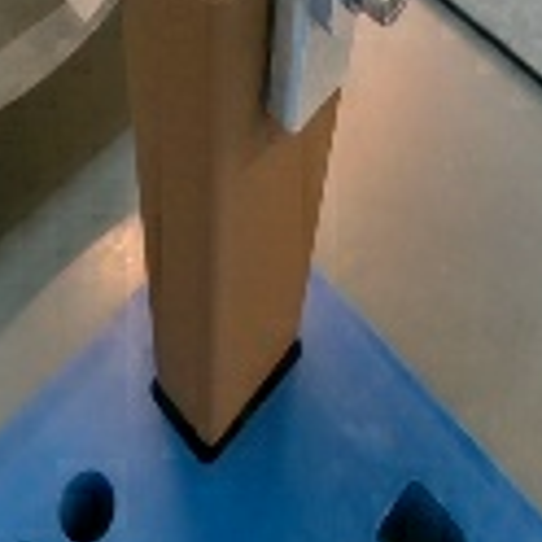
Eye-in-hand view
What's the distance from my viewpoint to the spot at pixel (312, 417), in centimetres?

24.6 cm.

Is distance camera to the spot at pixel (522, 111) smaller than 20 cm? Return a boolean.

False

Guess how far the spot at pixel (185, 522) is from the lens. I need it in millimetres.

227 mm.

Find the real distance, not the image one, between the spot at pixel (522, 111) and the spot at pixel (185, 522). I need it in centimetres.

25.8 cm.

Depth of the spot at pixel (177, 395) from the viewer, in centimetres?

23.4 cm.

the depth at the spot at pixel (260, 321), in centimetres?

21.4 cm.

